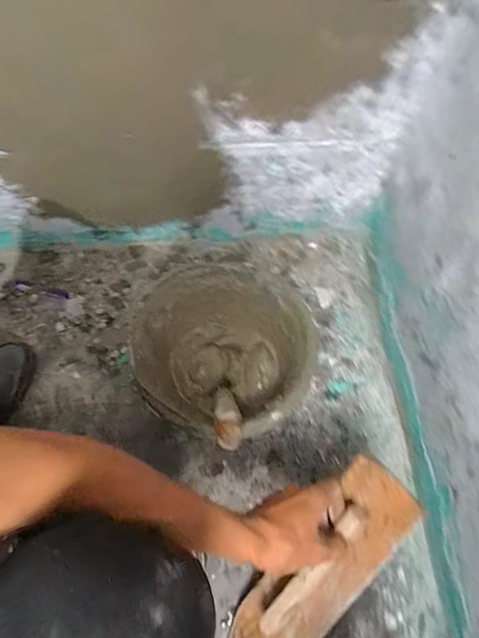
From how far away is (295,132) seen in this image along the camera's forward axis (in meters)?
0.652

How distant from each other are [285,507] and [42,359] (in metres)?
0.542

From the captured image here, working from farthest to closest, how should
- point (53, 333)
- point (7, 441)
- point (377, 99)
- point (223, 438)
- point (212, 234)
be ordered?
point (212, 234), point (53, 333), point (377, 99), point (223, 438), point (7, 441)

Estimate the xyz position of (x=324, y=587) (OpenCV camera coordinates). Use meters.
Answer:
(0.104, 0.330, 0.509)

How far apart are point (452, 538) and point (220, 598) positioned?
34.5 centimetres

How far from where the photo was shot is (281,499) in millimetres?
448

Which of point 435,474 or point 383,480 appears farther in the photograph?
point 435,474

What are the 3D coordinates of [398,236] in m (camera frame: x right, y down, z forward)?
(0.273, -0.142, 0.712)

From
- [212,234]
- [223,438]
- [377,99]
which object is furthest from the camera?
[212,234]

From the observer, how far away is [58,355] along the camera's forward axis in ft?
2.539

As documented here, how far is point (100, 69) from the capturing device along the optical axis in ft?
2.038

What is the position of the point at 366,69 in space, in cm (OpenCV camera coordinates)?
(17.3, -34.1, 56.5)

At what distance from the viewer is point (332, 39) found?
547 mm

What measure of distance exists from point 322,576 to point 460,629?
23.1cm

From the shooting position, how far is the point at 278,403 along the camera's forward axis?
57.6cm

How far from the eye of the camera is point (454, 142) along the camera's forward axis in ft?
1.799

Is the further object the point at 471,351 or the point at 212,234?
the point at 212,234

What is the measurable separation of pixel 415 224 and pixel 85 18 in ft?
1.803

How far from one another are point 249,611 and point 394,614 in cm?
22.4

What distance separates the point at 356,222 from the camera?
2.743ft

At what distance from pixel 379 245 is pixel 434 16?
0.349 meters

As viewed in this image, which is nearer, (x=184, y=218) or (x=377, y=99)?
(x=377, y=99)

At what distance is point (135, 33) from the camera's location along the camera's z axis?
1.911 feet
